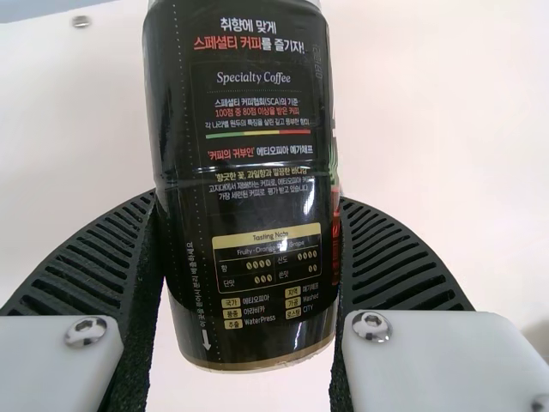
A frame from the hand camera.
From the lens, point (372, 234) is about 9.8 cm away.
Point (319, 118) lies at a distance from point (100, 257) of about 7.1 cm.
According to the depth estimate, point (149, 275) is 9.5 cm from the camera.
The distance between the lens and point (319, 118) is 9.9 cm.
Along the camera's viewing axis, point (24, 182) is 27.3 cm out.
